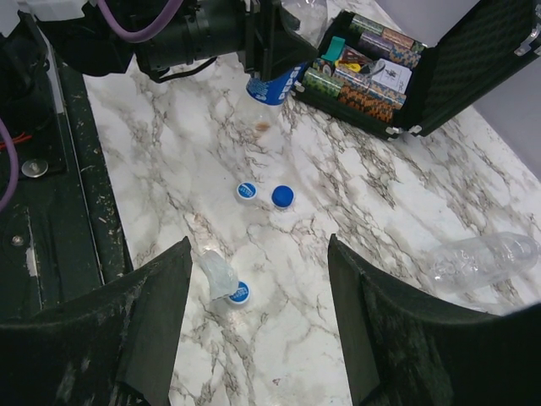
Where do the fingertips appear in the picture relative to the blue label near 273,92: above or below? below
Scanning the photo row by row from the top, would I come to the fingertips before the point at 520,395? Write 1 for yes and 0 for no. 1
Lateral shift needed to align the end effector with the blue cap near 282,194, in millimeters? 22 millimeters to the right
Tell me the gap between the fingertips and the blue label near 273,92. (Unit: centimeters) 34.0 centimeters
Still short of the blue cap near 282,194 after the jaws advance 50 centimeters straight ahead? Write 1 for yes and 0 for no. 0
